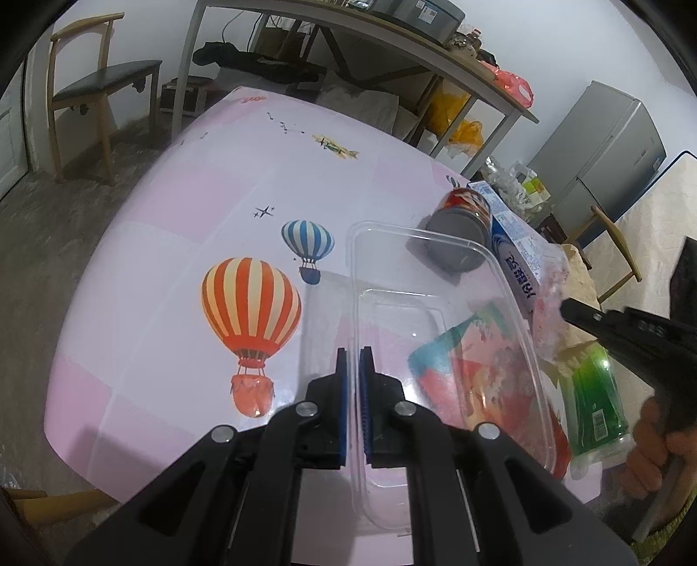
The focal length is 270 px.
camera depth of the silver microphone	Not found
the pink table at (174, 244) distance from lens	14.6 centimetres
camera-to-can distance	22.8 centimetres
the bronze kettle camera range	Not in frame
